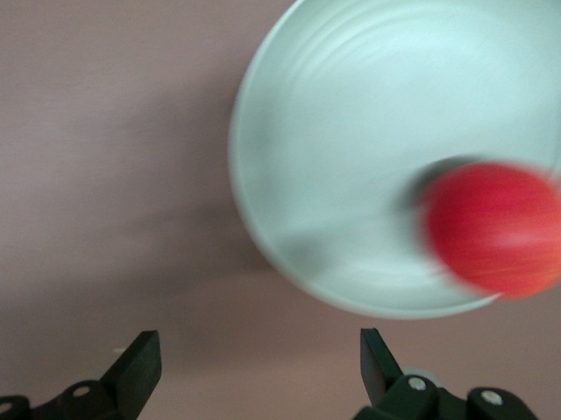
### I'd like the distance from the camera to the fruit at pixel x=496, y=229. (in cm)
It's roughly 16.4 cm from the lens.

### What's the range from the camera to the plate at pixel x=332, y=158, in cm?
Maybe 22.4 cm.

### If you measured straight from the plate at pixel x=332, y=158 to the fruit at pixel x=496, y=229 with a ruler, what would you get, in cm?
I get 10.3 cm.

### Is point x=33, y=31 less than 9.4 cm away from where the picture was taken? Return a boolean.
False

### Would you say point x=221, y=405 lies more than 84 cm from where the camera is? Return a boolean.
False

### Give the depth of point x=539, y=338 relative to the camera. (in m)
Depth: 0.261 m.

